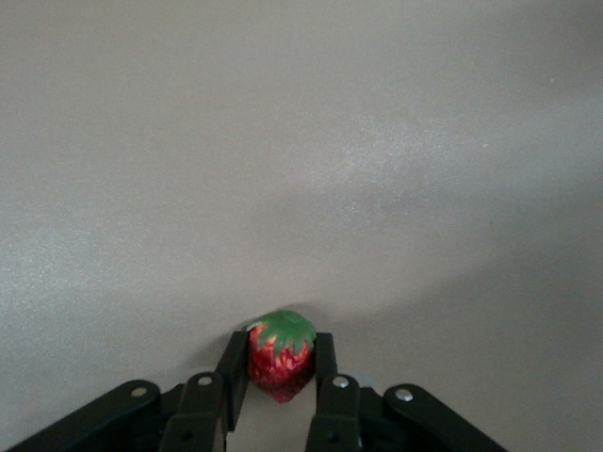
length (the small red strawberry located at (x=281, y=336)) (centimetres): 3.6
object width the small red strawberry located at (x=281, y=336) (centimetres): 2.6
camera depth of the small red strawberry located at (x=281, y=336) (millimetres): 144
